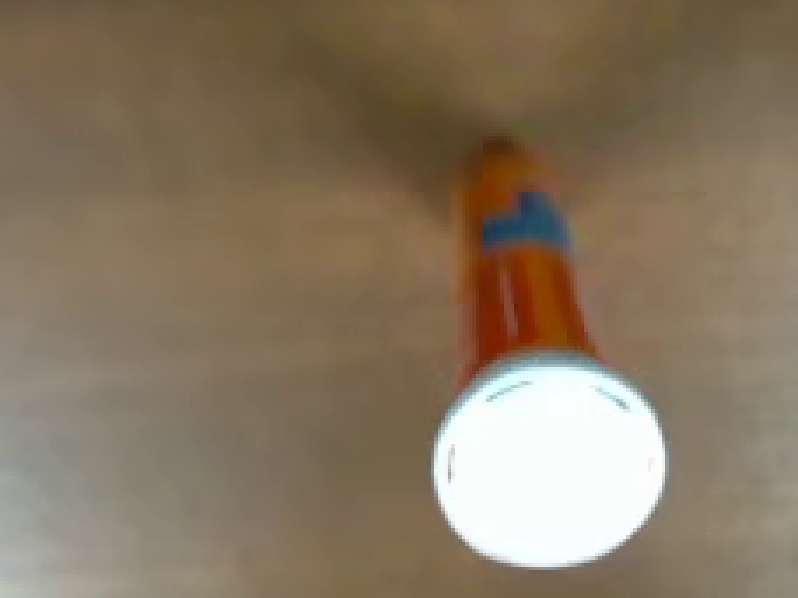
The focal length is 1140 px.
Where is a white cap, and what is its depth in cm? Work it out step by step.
Pixel: (547, 438)
Edges: (435, 461), (663, 461)
Size in pixels = 663 - 435 = 228 px
Physical size ~ 3.4 cm
Depth = focal length * physical size / size in pixels = 1140 * 3.4 / 228 = 17.0 cm
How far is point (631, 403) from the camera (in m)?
0.168
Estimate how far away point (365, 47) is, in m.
0.278
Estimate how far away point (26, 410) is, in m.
0.316
